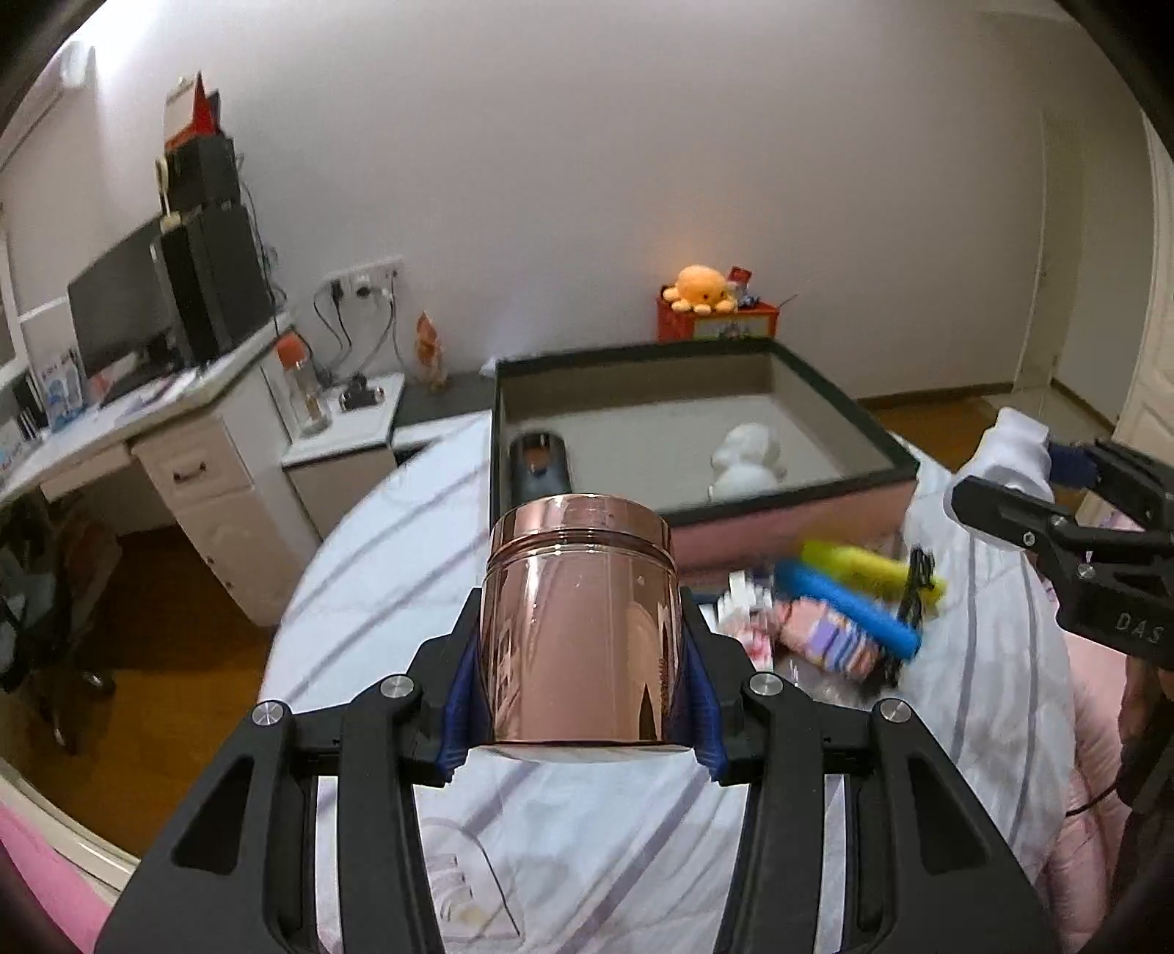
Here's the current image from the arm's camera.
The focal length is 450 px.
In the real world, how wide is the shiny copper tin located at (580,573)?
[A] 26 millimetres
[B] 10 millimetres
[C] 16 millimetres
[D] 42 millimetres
D
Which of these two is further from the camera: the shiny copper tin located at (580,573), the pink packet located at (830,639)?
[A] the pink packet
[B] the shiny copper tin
A
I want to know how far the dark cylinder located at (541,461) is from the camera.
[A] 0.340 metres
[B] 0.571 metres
A
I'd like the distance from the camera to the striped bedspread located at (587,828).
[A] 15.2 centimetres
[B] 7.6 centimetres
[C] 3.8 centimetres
A
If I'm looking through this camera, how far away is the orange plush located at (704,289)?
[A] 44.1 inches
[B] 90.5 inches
A
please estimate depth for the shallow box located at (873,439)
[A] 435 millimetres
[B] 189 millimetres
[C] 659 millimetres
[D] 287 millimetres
D
